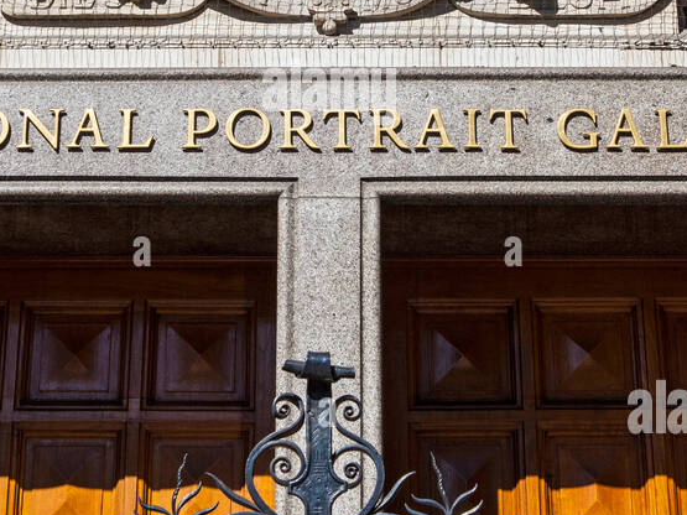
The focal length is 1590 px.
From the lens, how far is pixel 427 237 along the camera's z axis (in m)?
10.3

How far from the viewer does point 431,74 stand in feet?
32.5

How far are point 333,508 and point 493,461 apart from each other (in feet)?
5.62

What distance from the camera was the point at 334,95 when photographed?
9.88m

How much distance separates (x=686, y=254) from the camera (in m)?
10.7

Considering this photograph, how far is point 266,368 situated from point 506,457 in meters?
1.66

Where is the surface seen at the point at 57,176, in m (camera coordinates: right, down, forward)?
(-1.74, -0.49, 9.68)

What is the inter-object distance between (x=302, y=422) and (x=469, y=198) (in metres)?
2.53

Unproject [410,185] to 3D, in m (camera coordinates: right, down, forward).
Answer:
(0.41, -0.44, 9.68)

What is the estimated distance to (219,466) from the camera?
34.1 ft

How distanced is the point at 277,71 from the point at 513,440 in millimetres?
2840

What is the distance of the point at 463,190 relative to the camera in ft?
31.7

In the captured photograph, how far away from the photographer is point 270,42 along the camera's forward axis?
1043 cm

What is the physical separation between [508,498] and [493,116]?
246 cm

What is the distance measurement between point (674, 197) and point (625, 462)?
184 cm

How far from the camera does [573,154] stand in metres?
9.75

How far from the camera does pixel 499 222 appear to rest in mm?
10095

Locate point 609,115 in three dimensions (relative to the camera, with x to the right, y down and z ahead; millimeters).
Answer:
(1651, -879, 9853)
